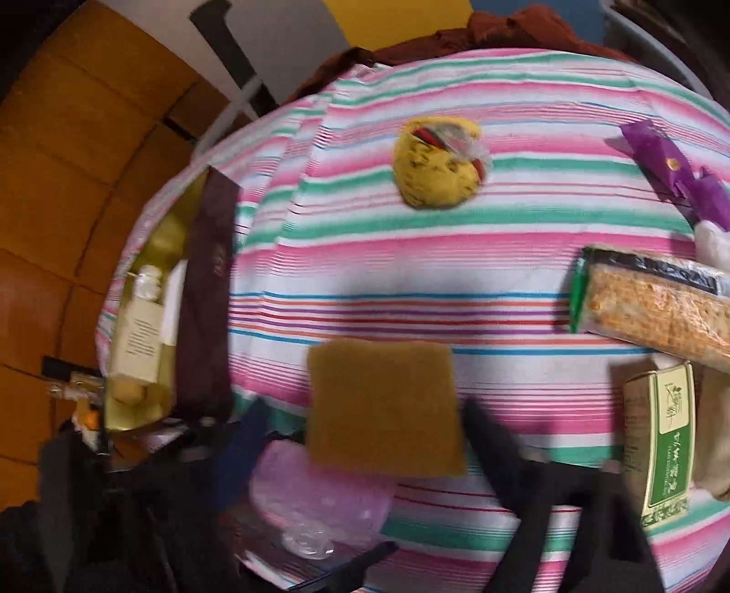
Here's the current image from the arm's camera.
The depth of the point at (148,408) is 11 inches.
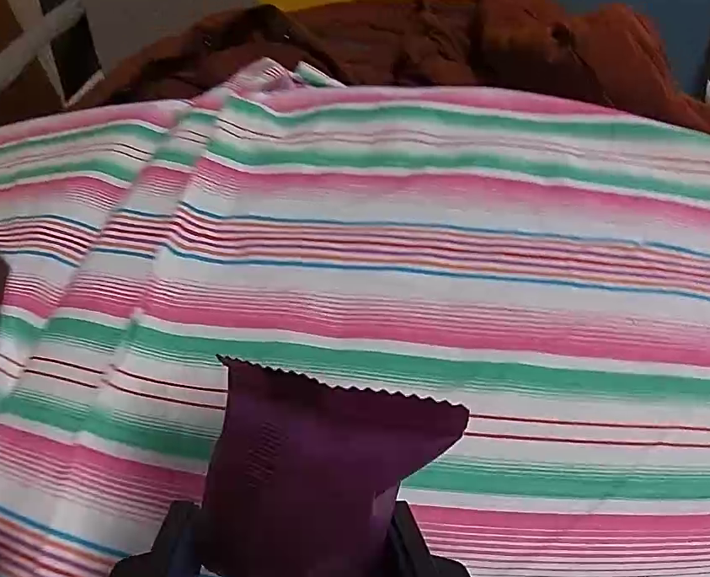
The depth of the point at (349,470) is 4 inches.
